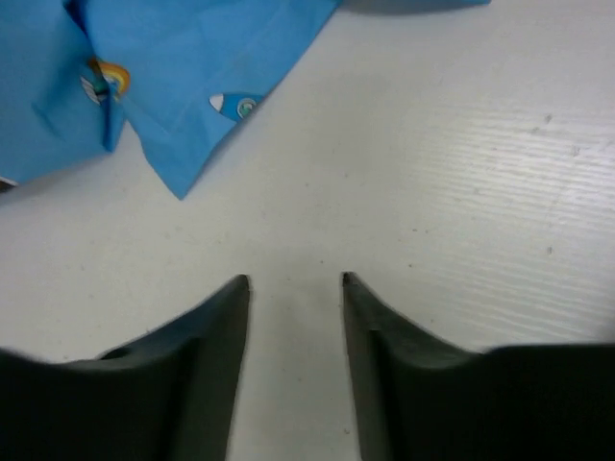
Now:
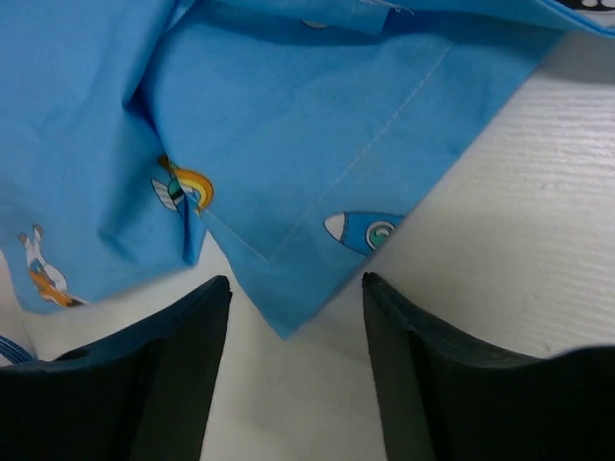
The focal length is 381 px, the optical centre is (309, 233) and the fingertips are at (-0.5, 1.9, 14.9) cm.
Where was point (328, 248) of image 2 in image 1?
[211, 117]
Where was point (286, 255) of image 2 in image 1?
[181, 126]
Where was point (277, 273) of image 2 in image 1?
[175, 143]
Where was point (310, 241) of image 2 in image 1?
[199, 113]
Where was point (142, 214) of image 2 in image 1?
[70, 101]
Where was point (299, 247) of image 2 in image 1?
[191, 118]
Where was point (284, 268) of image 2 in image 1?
[179, 136]
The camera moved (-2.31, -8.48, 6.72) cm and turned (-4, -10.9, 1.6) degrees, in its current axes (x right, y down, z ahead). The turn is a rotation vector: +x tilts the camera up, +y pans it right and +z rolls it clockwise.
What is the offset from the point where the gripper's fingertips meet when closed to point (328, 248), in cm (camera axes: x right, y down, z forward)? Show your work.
Same point in image 1: (211, 117)
Lens distortion: small
Without the rotation = (211, 117) rotated by (4, 10.9, -1.6) degrees = (281, 93)
Shift in y = 93 - 248 = -155 px
Pixels from centre = 93 - 233 = -140 px
Depth = (focal length × move down - pixels from centre × move ahead) / shift = (381 × (-8.48) - (-140) × 6.72) / (-155) = (-3230.88 - (-940.8)) / (-155) = -2290.08 / (-155) = 14.8 cm
Right of the camera = (x - centre x) × depth / focal length = (328 - 309) × 14.8 / 381 = 0.7 cm
Down from the camera = (y - centre y) × depth / focal length = (248 - 233) × 14.8 / 381 = 0.6 cm
From the fingertips = (right, down, depth) - fingertips = (0.7, 0.6, 14.8) - (-0.5, 1.9, 14.9) = (1.2, -1.3, -0.1) cm
Is that point where the fingertips would close? maybe
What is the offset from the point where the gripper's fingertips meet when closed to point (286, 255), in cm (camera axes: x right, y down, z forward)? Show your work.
Same point in image 1: (181, 126)
Lens distortion: small
Without the rotation = (181, 126) rotated by (4, 10.9, -1.6) degrees = (253, 105)
Shift in y = 105 - 255 = -150 px
Pixels from centre = 105 - 233 = -128 px
Depth = (focal length × move down - pixels from centre × move ahead) / shift = (381 × (-8.48) - (-128) × 6.72) / (-150) = (-3230.88 - (-860.16)) / (-150) = -2370.72 / (-150) = 15.8 cm
Right of the camera = (x - centre x) × depth / focal length = (286 - 309) × 15.8 / 381 = -1.0 cm
Down from the camera = (y - centre y) × depth / focal length = (255 - 233) × 15.8 / 381 = 0.9 cm
From the fingertips = (right, down, depth) - fingertips = (-1.0, 0.9, 15.8) - (-0.5, 1.9, 14.9) = (-0.5, -1.0, 0.9) cm
Is that point where the fingertips would close? maybe
